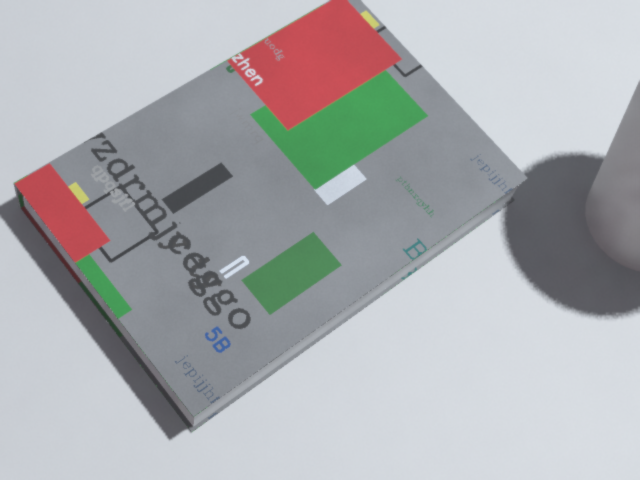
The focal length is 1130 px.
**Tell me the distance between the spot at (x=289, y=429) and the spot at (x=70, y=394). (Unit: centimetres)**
9.8

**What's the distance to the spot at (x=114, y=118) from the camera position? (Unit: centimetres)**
56.2

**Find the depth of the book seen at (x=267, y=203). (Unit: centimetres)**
52.6

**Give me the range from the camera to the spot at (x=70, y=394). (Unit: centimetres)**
49.8

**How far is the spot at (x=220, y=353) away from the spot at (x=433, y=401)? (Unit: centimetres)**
10.2

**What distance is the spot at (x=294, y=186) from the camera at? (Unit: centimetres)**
53.2

